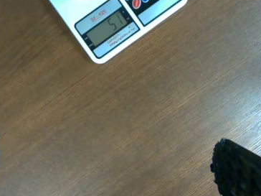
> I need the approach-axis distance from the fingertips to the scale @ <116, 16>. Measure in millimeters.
231 mm
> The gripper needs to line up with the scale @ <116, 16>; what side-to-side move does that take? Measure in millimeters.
right by 10 mm
